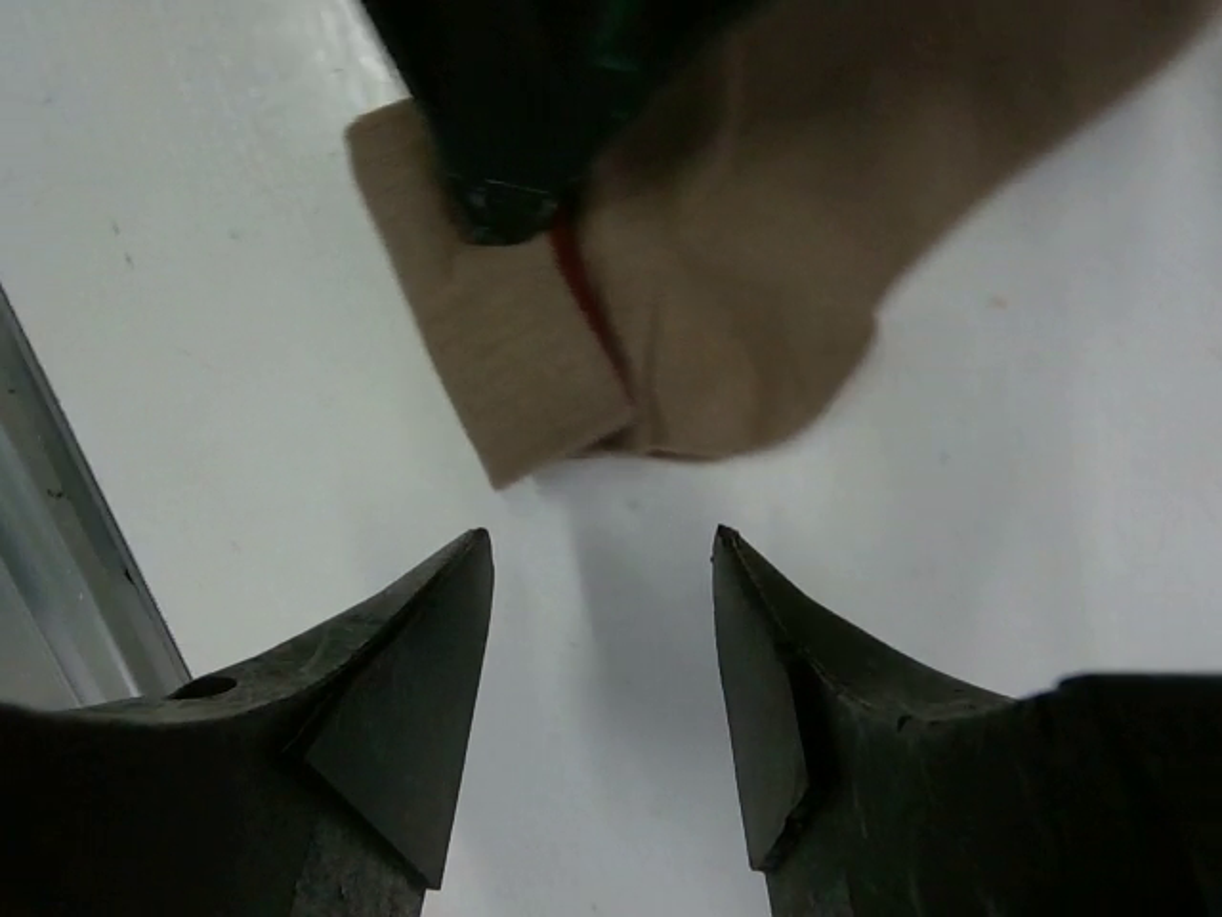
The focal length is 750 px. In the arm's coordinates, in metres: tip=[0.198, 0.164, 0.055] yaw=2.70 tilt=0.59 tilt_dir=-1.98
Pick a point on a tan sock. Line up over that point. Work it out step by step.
Tan sock: at (833, 132)
Where the gripper would land: (612, 474)
Gap right in the image ≈ 0.050 m
Gap up in the image ≈ 0.081 m
Image right, in the arm's axes = (cos(yaw), sin(yaw)) = (cos(2.70), sin(2.70)) = (-0.904, 0.427)
Image up, in the arm's axes = (-sin(yaw), cos(yaw)) = (-0.427, -0.904)
Move = gap right · image right + gap up · image up = 0.050 · (-0.904, 0.427) + 0.081 · (-0.427, -0.904) = (-0.080, -0.052) m
Target = tip + move = (0.198, 0.164) + (-0.080, -0.052) = (0.118, 0.112) m
Length of the move = √((-0.080)² + (-0.052)²) = 0.095 m
Already lined up (within 0.02 m)? 0.095 ≥ 0.02, so no
